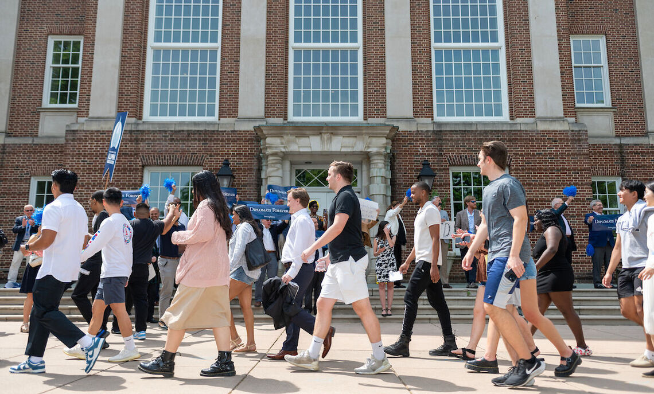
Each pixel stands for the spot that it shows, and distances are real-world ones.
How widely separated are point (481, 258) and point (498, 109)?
7.93 meters

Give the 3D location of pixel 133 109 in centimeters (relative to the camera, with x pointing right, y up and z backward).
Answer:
(-556, 251, -1384)

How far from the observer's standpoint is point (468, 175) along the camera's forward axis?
1379cm

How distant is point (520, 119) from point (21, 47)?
15474 mm

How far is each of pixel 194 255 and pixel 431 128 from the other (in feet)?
34.5

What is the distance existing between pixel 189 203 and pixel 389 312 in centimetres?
709

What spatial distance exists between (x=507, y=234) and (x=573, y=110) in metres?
11.9

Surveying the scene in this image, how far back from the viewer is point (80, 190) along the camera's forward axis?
43.4 feet

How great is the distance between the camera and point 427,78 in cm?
1411

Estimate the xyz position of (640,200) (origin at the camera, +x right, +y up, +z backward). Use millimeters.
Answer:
(3605, -40, -5531)

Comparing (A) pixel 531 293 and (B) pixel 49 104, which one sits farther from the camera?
(B) pixel 49 104

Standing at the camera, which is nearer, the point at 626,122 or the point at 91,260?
the point at 91,260

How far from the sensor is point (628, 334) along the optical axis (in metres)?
7.70

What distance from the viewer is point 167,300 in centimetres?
831

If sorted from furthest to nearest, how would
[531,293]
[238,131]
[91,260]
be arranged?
[238,131], [91,260], [531,293]

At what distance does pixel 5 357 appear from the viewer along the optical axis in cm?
540

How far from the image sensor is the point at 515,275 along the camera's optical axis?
3.89 m

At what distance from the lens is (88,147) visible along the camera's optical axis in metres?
13.5

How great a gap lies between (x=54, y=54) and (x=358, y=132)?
1023cm

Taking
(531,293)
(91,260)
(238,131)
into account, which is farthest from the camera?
(238,131)

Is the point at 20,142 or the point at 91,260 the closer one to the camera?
the point at 91,260

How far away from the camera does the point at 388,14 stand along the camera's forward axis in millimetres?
14242

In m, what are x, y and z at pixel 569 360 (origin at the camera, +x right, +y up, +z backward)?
(2.23, -1.50, -4.41)
